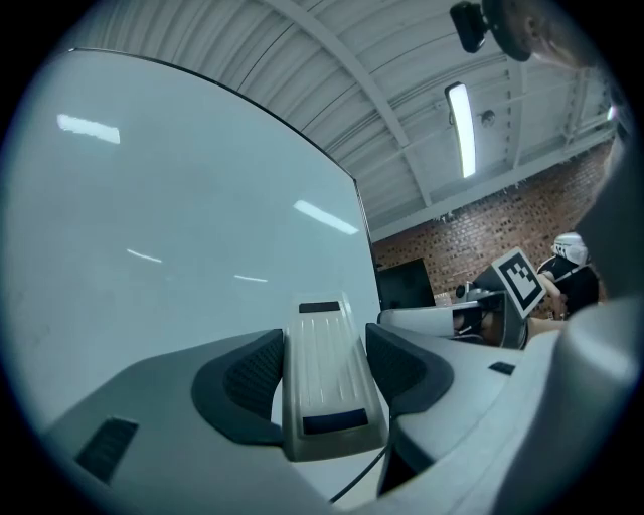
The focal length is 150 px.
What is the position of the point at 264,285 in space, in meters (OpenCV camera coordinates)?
(-0.068, 0.032, 0.168)

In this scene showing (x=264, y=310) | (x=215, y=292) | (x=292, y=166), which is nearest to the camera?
(x=215, y=292)

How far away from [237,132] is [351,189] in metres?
0.36

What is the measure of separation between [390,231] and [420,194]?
2.363ft

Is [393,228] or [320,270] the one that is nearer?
[320,270]

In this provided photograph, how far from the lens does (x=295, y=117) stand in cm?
103.8

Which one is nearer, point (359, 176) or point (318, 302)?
point (318, 302)

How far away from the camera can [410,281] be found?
1337 millimetres

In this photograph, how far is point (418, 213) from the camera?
2006mm

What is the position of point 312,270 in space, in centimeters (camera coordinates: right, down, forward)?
(-1.5, 2.0, 23.2)

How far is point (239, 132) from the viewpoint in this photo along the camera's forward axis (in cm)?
20.5

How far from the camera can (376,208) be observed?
2220 millimetres

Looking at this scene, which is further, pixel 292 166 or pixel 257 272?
pixel 292 166

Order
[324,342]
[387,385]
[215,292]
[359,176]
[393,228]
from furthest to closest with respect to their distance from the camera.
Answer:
[393,228] > [359,176] > [215,292] > [324,342] > [387,385]

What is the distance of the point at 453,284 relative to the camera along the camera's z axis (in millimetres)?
1520

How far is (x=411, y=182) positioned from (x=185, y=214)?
2.29 metres

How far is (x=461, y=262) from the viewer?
4.936 feet

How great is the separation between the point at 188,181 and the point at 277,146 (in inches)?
8.14

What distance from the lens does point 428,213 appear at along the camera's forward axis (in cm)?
189.7

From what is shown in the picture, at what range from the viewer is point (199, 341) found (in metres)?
0.10

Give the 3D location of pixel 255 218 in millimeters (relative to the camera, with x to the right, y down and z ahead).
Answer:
(-88, -50, 186)

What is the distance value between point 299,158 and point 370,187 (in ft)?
5.96

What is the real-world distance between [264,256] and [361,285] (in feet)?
0.73
